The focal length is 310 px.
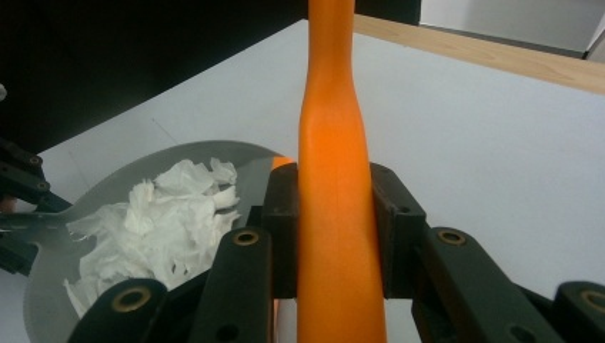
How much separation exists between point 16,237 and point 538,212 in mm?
344

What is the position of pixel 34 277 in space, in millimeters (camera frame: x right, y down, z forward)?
(-157, 62, 181)

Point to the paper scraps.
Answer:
(160, 215)

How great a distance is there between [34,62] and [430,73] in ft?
2.888

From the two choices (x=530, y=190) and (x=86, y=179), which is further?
(x=86, y=179)

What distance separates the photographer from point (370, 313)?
0.074 meters

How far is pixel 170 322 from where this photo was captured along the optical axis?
6.0cm

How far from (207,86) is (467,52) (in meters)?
0.333

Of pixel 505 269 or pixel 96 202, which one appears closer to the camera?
pixel 505 269

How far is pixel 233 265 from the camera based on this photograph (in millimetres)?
62

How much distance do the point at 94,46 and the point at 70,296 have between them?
2.402 ft

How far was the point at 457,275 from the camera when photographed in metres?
0.059

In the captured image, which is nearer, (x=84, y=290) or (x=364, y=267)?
(x=364, y=267)

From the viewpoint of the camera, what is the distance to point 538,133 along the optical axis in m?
0.258

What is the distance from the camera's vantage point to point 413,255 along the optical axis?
0.251 feet

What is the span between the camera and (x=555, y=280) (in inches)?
7.00

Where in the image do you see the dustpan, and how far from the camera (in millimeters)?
[250, 153], 254 millimeters

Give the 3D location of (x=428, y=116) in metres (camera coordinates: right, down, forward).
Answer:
(0.121, -0.053, 0.293)

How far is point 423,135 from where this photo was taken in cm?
27.7
